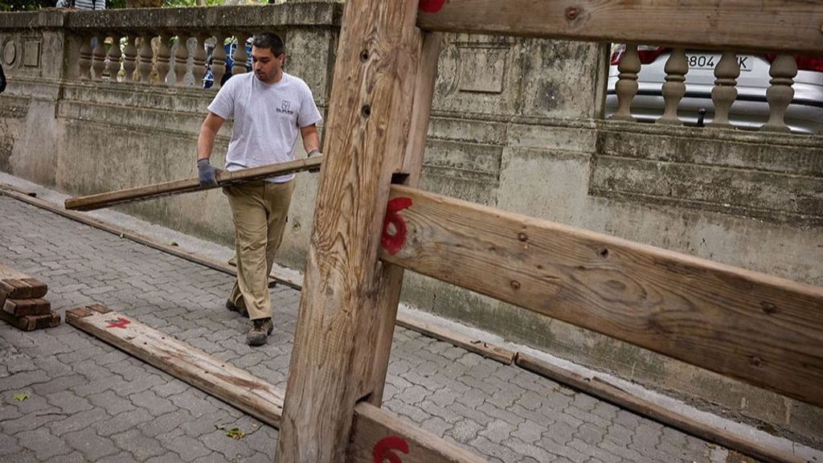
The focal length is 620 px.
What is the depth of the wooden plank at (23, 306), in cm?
409.4
